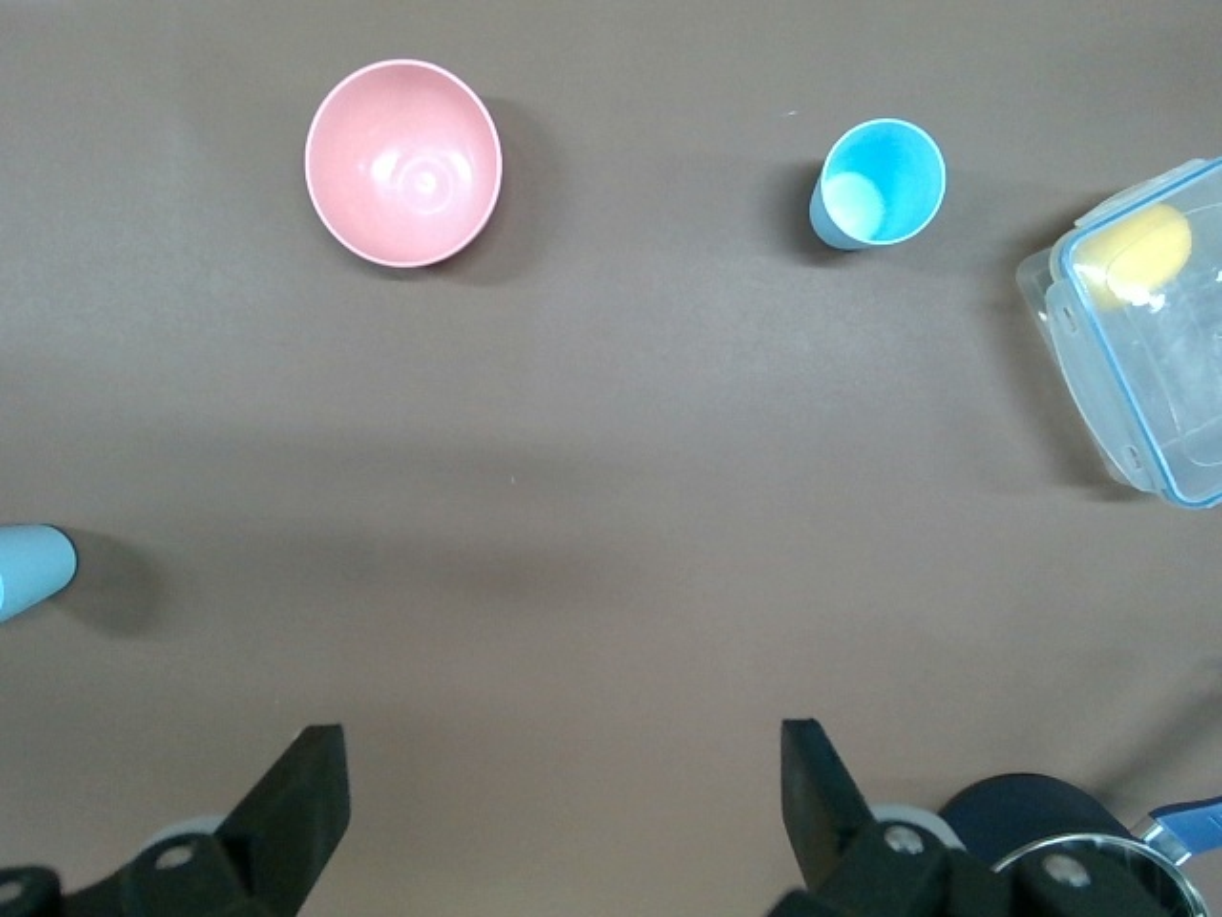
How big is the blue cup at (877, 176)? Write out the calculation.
Physical size ≈ 8.6 cm
Edges: (877, 121), (877, 245)
Size in the image = 245 - 121 = 124 px
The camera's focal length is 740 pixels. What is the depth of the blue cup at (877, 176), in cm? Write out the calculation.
Depth = focal length × physical size / size in the image = 740 × 8.6 / 124 = 51.3 cm
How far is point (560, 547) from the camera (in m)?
0.572
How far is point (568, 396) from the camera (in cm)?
55.8
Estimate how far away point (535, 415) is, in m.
0.561
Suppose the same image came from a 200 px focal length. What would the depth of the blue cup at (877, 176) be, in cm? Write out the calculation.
Depth = focal length × physical size / size in the image = 200 × 8.6 / 124 = 13.9 cm
